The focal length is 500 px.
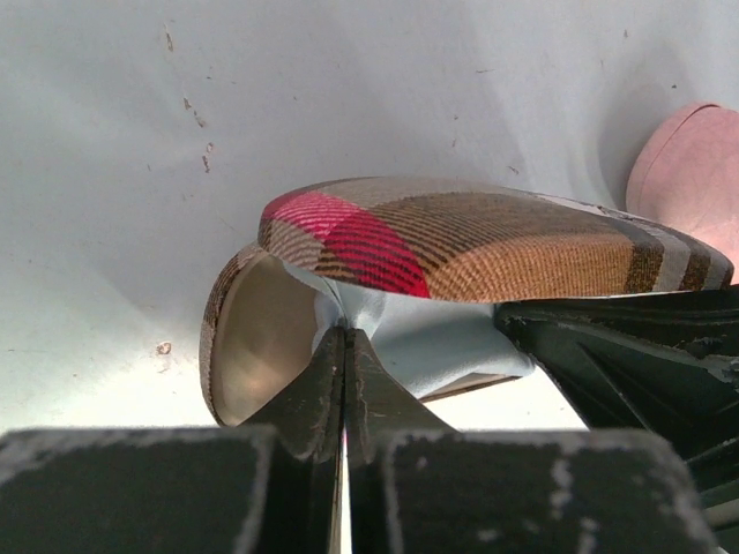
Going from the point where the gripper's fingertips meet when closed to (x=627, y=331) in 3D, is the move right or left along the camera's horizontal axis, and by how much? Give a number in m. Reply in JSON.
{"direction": "right", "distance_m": 0.094}

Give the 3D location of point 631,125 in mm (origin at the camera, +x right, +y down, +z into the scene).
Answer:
(118, -69, 227)

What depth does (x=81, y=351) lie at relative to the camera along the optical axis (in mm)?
135

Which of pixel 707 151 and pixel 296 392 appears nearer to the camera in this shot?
pixel 296 392

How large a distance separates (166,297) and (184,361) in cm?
2.2

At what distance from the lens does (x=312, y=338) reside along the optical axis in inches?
6.09

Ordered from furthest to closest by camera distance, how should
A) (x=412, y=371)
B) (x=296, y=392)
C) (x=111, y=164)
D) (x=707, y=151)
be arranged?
(x=707, y=151), (x=412, y=371), (x=111, y=164), (x=296, y=392)

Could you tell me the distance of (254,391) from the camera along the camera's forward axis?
156 millimetres

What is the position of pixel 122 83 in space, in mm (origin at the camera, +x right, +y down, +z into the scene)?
(-62, -48, 121)

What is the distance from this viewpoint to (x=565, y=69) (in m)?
0.196

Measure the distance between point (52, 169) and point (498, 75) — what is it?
0.146 meters

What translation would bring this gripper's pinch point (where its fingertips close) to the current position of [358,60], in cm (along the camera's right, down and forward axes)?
(0.4, -8.4, 0.2)

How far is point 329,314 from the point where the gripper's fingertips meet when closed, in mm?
9

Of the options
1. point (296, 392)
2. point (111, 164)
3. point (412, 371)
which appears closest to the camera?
point (296, 392)

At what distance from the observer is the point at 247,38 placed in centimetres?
13.3

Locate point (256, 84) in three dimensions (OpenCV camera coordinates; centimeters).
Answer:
(-3.2, -5.4, 13.8)

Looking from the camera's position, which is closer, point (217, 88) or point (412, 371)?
point (217, 88)

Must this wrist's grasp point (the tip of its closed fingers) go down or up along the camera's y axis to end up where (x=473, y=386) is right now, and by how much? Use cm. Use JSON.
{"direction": "down", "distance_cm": 2.7}

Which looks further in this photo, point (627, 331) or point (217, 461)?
point (627, 331)

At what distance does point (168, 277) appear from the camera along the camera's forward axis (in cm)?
14.1

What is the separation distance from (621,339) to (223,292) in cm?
13.3

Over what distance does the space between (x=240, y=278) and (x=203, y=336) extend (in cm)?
2.2

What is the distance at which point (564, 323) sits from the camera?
0.187m

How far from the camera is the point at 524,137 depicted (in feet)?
0.643

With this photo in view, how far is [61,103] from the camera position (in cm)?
11.5

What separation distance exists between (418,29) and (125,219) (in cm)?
10.7

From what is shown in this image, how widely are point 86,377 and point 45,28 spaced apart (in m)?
0.091
